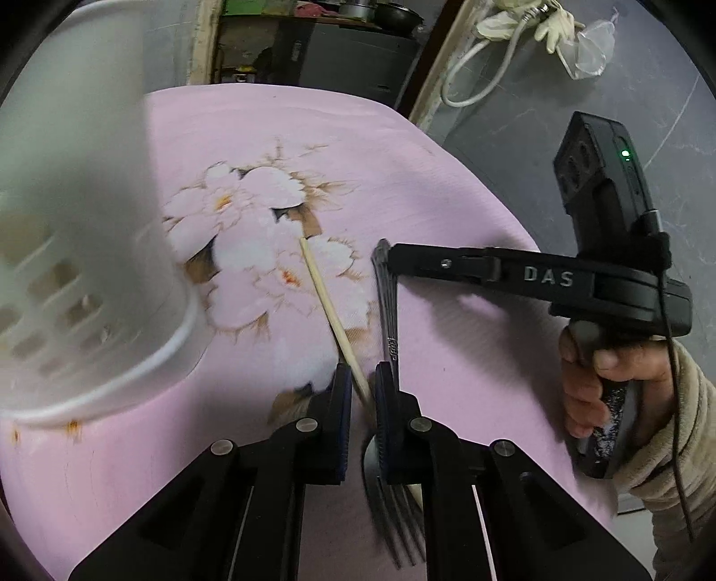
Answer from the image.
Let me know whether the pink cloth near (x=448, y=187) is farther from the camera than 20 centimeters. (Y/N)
Y
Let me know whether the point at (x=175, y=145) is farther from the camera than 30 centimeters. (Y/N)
N
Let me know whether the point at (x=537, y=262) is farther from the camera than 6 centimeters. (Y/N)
Y
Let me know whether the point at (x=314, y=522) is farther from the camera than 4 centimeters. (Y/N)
Y
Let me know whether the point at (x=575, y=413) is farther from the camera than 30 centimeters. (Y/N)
N
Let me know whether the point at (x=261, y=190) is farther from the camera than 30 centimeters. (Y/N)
N
